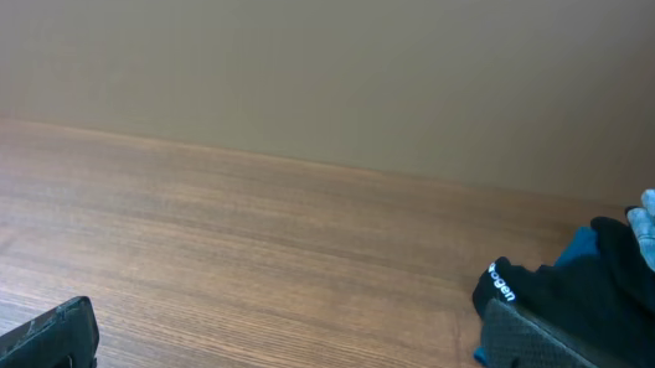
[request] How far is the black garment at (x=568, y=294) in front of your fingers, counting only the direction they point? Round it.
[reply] 8 inches
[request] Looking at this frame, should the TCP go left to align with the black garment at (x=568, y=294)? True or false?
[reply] False
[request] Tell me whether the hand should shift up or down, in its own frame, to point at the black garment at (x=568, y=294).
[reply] Down
